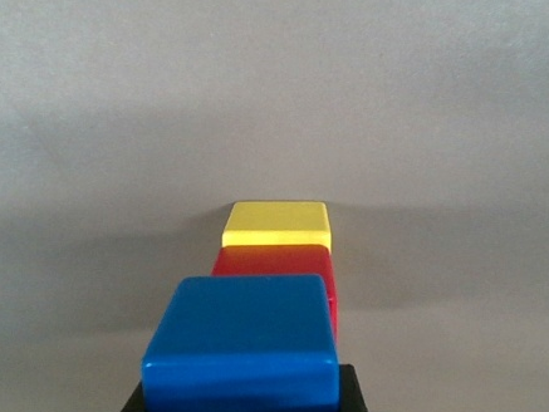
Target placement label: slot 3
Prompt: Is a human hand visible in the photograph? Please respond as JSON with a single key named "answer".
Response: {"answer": "no"}

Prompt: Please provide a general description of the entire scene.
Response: Blue, red and yellow blocks are lined up one behind another, with the blue one nearest the camera. The background is a plain grey surface with soft shadows on either side of the blocks. Dark parts are partly visible beside the blue block at the bottom of the view.

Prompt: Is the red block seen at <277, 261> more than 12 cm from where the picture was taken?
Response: yep

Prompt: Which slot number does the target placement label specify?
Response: Slot 3

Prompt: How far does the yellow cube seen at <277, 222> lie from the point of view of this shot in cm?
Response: 23.4 cm

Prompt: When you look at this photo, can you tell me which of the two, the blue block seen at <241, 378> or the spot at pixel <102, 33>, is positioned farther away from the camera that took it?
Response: the spot at pixel <102, 33>

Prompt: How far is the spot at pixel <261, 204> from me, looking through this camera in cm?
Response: 26.1 cm

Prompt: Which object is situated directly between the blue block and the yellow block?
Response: The red block is situated between the blue block and the yellow block.

